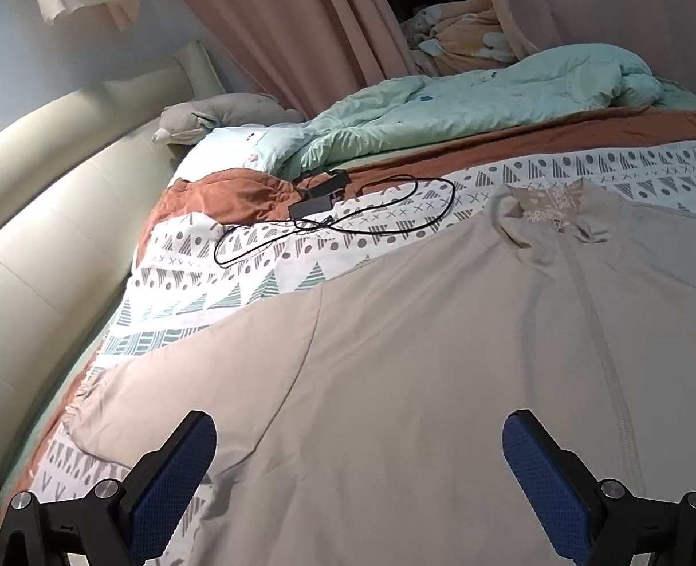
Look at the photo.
How much farther than pixel (523, 176) is pixel (291, 48) from the camera? Don't use digits. Seventy centimetres.
Quick one: pixel (170, 275) nearer the lens than pixel (148, 70)? (yes/no) Yes.
how far away is pixel (436, 391) from the camera in this shot
Don't use digits. Twenty-nine centimetres.
